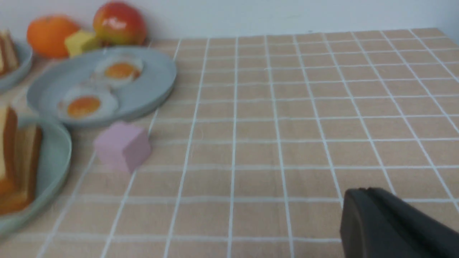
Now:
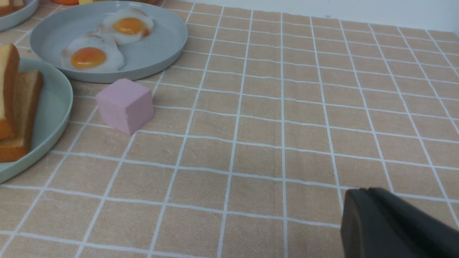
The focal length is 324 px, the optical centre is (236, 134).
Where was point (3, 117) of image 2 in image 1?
[4, 177]
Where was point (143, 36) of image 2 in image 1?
[134, 77]
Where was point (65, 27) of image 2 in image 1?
[60, 79]
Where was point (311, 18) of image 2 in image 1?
[294, 35]
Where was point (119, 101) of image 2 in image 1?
[115, 144]
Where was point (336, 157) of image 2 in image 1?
[336, 170]
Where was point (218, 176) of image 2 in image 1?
[220, 203]
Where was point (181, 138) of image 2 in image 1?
[180, 171]
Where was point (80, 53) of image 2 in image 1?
[75, 103]
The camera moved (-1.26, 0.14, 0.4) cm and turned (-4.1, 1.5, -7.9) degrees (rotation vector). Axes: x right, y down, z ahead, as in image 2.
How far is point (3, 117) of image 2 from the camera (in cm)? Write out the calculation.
Same point in image 1: (4, 177)
Lens distortion: small
Corrected for the turn = (4, 177) rotated by (4.1, -1.5, 7.9) degrees = (-10, 121)
Shift in x = -10 − 3 = -13 px
Pixels from centre = -10 − 236 = -246 px
Depth = (focal length × move right − pixels from centre × move ahead) ÷ shift = (324 × (-1.26) − (-246) × 0.4) ÷ (-13) = (-408.24 − (-98.4)) ÷ (-13) = -309.84 ÷ (-13) = 23.8 cm
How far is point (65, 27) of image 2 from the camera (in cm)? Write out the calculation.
Same point in image 1: (60, 79)
Lens distortion: small
Corrected for the turn = (60, 79) rotated by (4.1, -1.5, 7.9) degrees = (57, 29)
Shift in x = 57 − 65 = -8 px, too small to triangulate
Depth by eye ≈ 43.8 cm
